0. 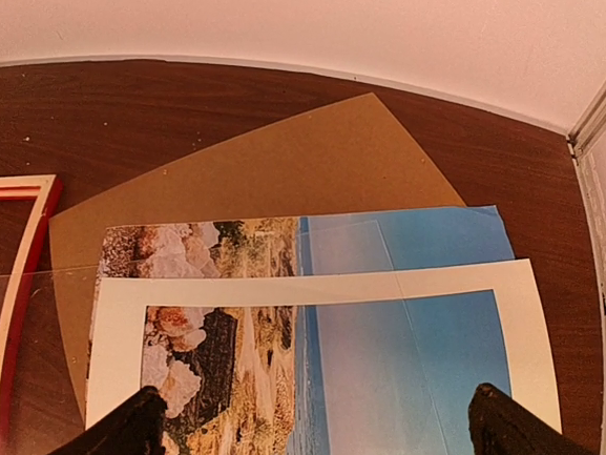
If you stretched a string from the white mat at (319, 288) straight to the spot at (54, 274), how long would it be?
roughly 26.2 cm

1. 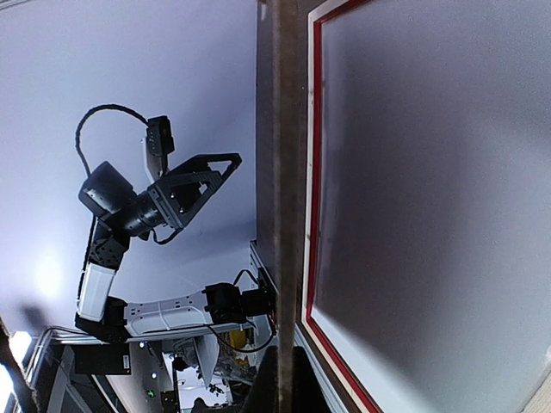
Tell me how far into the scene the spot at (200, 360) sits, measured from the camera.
roughly 106.2 cm

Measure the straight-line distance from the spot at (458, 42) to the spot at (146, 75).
roughly 65.0 cm

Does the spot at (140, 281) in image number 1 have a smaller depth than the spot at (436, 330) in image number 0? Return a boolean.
false

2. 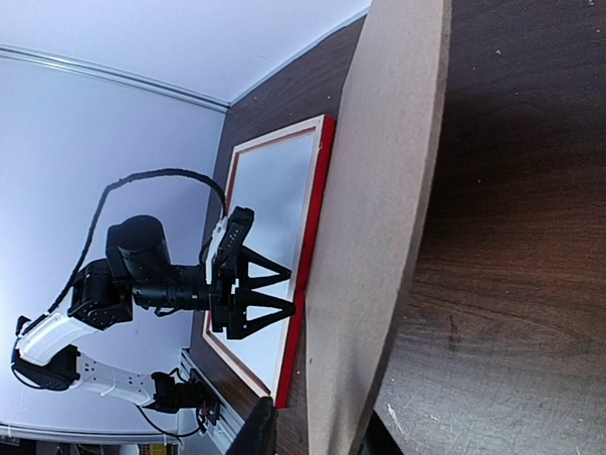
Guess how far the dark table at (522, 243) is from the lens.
roughly 23.6 cm

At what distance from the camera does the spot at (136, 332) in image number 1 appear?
roughly 53.7 cm

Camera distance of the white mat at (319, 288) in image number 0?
roughly 29.1 cm

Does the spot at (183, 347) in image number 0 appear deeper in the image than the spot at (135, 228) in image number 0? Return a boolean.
false

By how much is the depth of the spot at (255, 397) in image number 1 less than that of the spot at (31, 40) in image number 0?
41.3 cm

